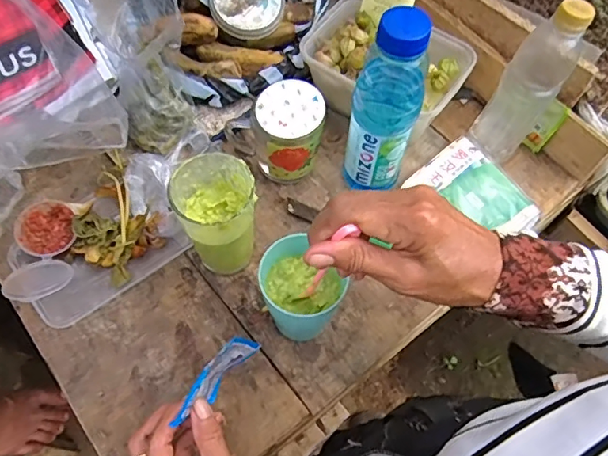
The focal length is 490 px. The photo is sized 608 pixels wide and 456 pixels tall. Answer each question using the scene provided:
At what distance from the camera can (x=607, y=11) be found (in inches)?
24.39

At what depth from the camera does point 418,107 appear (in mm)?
445

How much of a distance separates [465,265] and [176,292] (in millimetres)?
313

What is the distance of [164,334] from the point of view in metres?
0.47

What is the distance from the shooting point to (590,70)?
0.51 m

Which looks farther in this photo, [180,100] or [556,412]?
[180,100]

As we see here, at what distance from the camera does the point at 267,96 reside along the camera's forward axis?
1.623 feet

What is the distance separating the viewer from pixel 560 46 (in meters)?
0.46

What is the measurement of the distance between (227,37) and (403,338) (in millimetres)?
394

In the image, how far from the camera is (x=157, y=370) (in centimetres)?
45.5

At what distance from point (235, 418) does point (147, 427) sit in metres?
0.09

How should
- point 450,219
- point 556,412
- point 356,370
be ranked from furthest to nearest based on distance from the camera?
point 356,370 > point 450,219 > point 556,412

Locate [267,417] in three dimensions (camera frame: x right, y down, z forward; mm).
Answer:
(-32, 168, 437)

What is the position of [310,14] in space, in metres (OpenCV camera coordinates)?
(0.008, -0.262, 0.607)

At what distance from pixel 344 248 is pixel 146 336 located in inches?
10.58

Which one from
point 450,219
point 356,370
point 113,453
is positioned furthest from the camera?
point 356,370

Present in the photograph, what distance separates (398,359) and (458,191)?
848mm

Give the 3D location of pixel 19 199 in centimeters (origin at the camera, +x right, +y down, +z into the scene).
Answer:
(-30.7, -3.0, 53.3)

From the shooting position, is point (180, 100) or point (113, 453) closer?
point (113, 453)

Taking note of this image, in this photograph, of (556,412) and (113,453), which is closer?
(556,412)

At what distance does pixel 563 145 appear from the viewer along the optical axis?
56.4 cm

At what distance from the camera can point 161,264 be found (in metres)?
0.51
